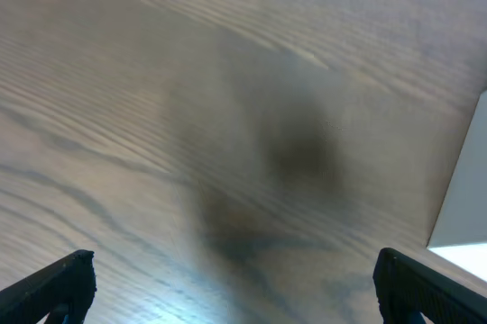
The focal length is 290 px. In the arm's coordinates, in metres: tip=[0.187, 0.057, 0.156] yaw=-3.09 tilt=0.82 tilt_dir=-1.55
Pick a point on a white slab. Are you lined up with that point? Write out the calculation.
White slab: pixel (480, 171)
Going straight down, the gripper lands at: (221, 269)
Gap right in the image ≈ 0.220 m
Gap up in the image ≈ 0.080 m
Image right, in the arm's axes = (cos(yaw), sin(yaw)) = (cos(-3.09), sin(-3.09)) = (-0.999, -0.052)
Image up, in the arm's axes = (-sin(yaw), cos(yaw)) = (0.052, -0.999)
Move = gap right × image right + gap up × image up = 0.220 × (-0.999, -0.052) + 0.080 × (0.052, -0.999) = (-0.216, -0.091) m
New position = tip + move = (0.187, 0.057) + (-0.216, -0.091) = (-0.029, -0.034) m
Length of the move = √((-0.216)² + (-0.091)²) = 0.234 m
Lined up (within 0.02 m)? 0.234 ≥ 0.02, so no
